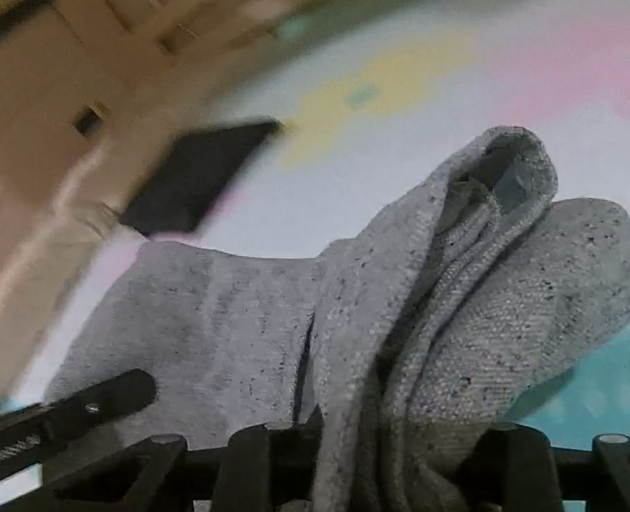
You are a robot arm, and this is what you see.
The surface at (392, 454) — depth?
10.7 cm.
Which sits further from the lens, the surface at (567, 434) or the surface at (395, 131)?
The surface at (395, 131).
So how far away from us is the surface at (32, 7) in this picture?
110.8 cm.
